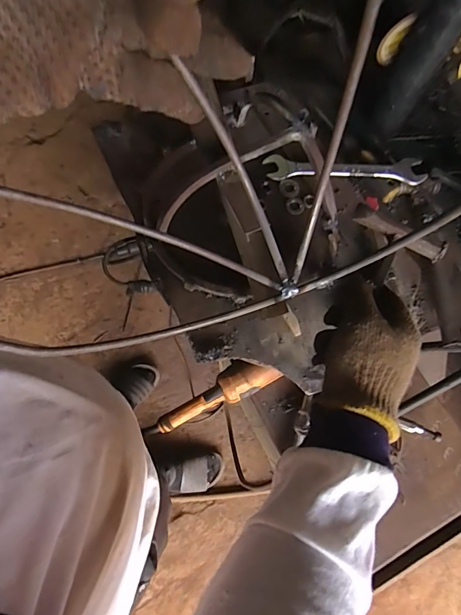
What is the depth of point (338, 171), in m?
0.511
